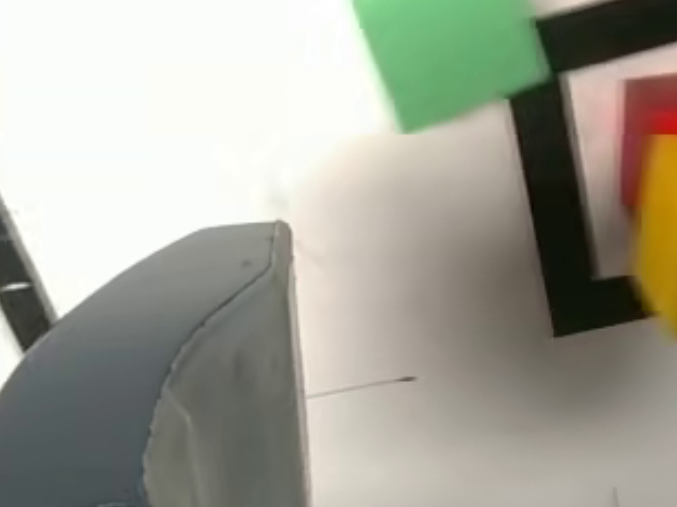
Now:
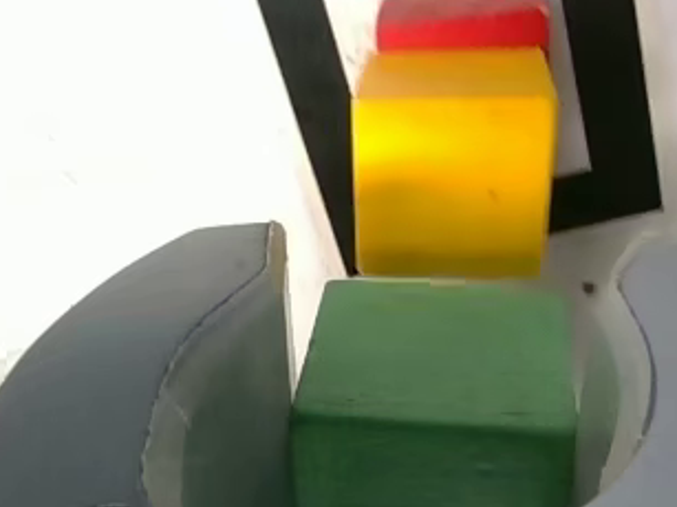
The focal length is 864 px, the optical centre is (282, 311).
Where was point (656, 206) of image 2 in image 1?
out of view
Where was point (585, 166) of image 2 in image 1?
out of view
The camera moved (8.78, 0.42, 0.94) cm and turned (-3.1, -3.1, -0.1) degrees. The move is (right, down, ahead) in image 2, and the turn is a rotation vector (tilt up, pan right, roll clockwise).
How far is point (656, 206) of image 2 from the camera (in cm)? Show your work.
In image 1: out of view, so can't triangulate
Estimated depth ≈ 25.3 cm
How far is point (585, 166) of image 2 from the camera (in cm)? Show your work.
In image 1: out of view, so can't triangulate
Estimated depth ≈ 25.1 cm
